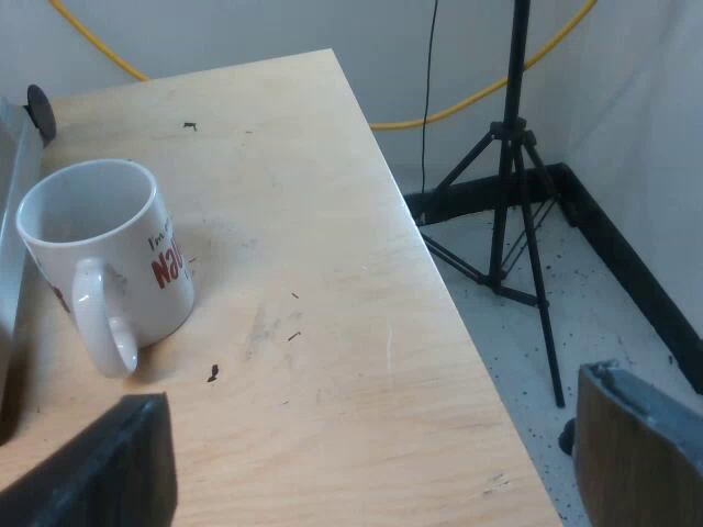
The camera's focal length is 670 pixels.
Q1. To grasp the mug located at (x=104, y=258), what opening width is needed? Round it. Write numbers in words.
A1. Eight centimetres

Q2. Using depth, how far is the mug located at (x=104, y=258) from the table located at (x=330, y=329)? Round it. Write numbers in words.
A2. Fifteen centimetres

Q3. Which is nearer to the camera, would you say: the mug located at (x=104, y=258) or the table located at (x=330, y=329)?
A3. The mug

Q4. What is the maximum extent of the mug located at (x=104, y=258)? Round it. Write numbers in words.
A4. Twelve centimetres

